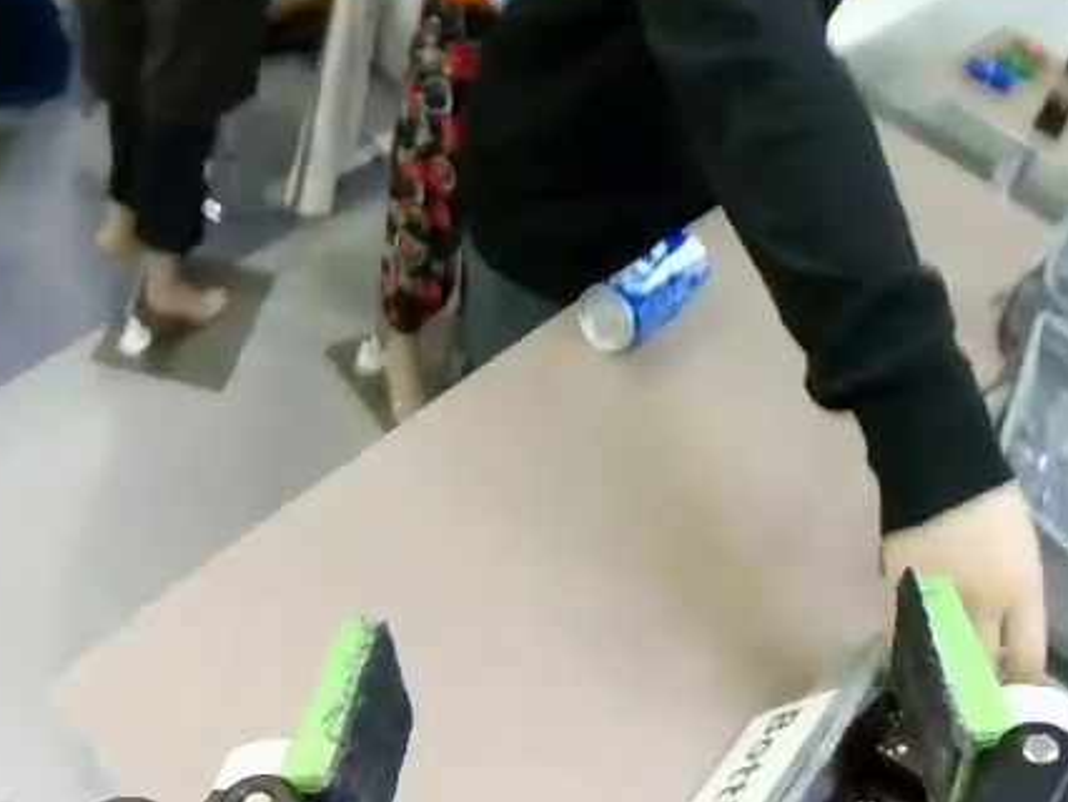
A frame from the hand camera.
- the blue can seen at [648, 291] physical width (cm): 5.7
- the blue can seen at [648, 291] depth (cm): 68.9
